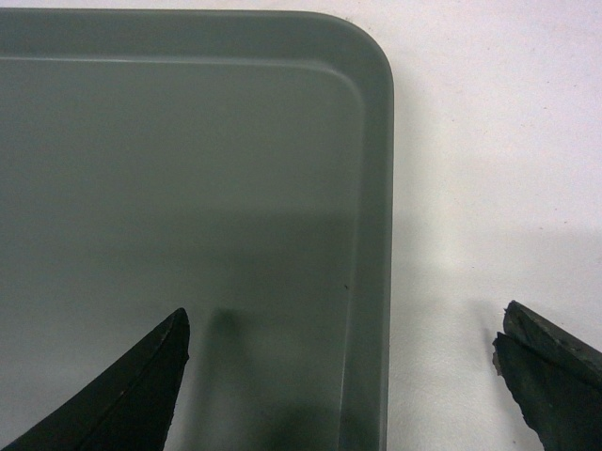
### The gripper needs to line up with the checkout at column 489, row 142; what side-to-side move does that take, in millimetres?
Right 55 millimetres

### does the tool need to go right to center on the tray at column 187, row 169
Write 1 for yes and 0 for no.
0

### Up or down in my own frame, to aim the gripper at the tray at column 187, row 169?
Up

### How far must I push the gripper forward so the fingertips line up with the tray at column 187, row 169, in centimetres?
4.9 centimetres

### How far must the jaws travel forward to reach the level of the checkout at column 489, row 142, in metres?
0.057 metres

